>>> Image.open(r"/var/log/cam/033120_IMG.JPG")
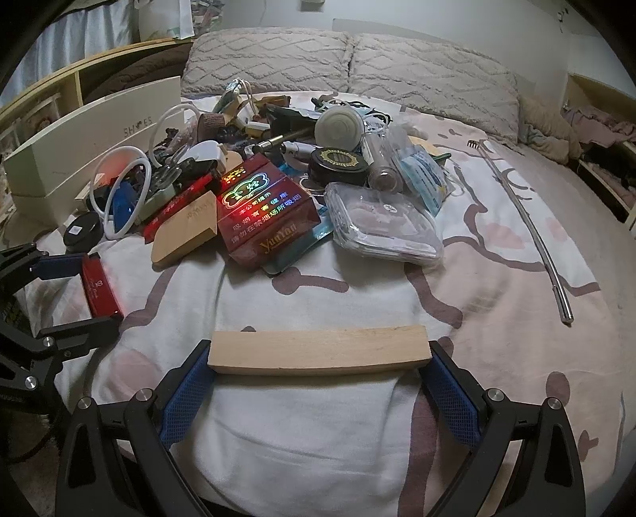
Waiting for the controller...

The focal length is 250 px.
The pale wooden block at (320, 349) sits 9.8 cm from the camera.
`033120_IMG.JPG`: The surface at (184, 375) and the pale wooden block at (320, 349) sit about 5.6 cm from each other.
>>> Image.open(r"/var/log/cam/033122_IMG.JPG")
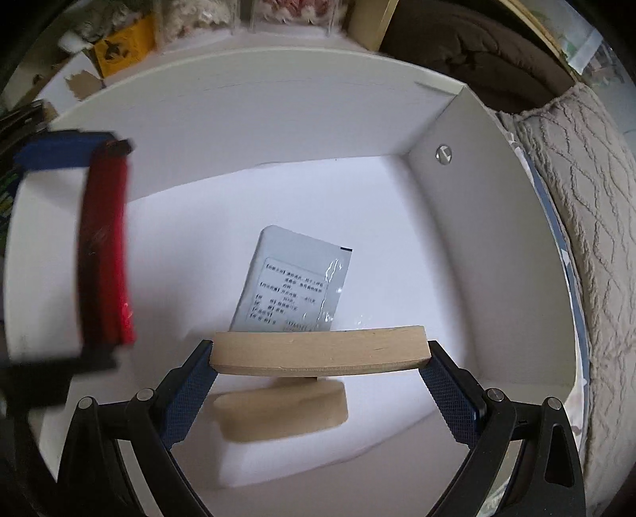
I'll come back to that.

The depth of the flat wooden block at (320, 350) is 9.9 cm.
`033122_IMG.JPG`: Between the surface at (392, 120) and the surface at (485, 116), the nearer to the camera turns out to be the surface at (485, 116).
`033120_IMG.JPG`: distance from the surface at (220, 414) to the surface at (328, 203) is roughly 13.1 cm
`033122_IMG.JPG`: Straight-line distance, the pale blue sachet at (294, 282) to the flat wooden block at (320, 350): 7.9 cm.
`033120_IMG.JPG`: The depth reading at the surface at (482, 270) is 14.7 cm.
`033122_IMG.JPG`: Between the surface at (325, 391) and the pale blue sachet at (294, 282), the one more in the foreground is the surface at (325, 391).
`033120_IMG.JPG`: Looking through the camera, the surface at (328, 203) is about 15.1 cm away.
